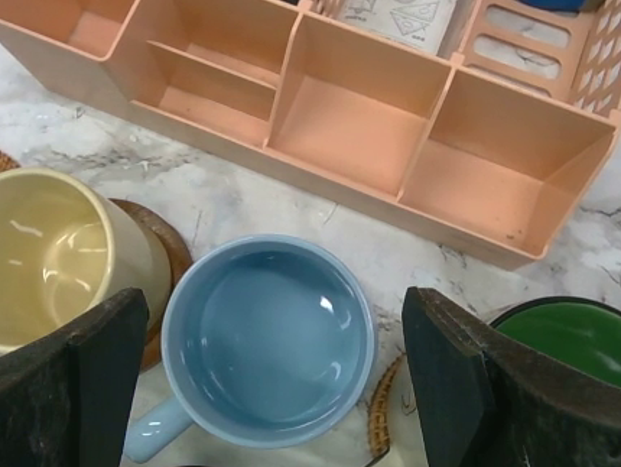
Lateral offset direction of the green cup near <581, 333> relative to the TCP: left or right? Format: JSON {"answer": "right"}
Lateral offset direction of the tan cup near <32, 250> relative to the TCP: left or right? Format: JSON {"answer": "left"}
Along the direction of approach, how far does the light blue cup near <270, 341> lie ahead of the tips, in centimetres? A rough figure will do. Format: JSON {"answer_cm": 7}
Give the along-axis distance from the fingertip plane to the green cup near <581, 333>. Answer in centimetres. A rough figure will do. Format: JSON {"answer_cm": 4}
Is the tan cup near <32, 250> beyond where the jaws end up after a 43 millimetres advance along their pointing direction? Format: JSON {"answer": true}
